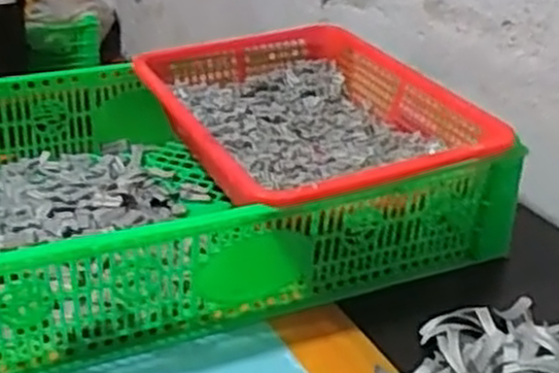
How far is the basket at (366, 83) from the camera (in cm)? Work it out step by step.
Opposite edges: (132, 62), (515, 138)
Real span ≈ 34.6 cm
Span in the image = √((515 − 132)² + (138 − 62)²) = 390 px
Focal length ≈ 800 px
Depth = focal length × real span / span in the image = 800 × 34.6 / 390 = 71.0 cm
